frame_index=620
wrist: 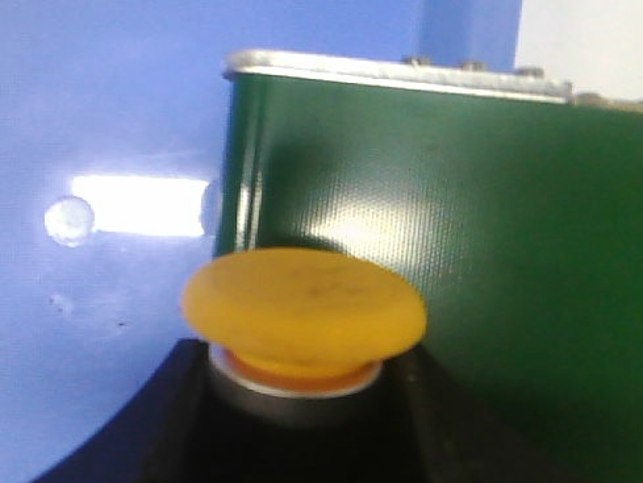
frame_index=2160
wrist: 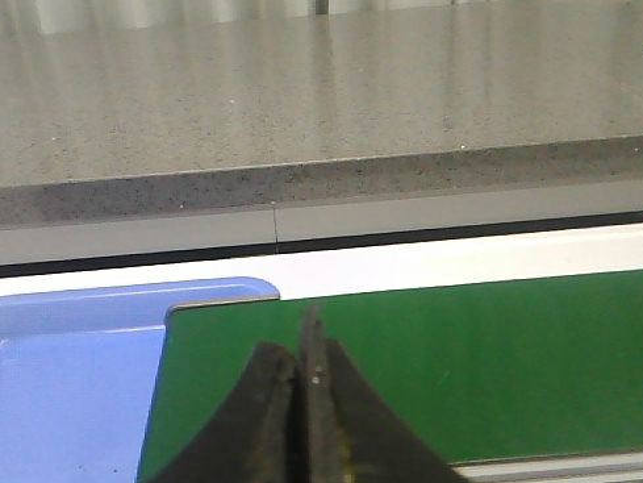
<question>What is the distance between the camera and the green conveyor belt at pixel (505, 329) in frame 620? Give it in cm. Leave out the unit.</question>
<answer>16.0</answer>
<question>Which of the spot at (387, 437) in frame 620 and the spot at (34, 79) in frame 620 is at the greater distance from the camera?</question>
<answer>spot at (34, 79) in frame 620</answer>
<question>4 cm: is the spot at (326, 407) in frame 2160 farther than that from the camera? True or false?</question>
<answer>true</answer>
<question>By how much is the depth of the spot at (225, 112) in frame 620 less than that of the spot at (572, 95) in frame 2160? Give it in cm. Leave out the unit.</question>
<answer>46.2</answer>
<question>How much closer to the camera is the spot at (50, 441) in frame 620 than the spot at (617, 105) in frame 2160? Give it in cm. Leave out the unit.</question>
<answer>42.9</answer>
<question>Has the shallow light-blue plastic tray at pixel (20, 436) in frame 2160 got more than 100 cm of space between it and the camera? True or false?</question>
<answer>false</answer>
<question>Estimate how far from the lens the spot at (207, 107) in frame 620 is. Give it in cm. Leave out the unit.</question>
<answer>21.6</answer>
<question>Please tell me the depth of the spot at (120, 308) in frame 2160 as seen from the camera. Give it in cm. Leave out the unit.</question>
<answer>52.5</answer>
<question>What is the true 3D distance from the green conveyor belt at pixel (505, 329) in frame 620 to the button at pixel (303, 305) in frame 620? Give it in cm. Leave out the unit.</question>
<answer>7.0</answer>
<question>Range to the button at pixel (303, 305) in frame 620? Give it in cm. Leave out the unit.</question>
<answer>10.9</answer>
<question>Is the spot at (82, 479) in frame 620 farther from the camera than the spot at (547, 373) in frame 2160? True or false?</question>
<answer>false</answer>
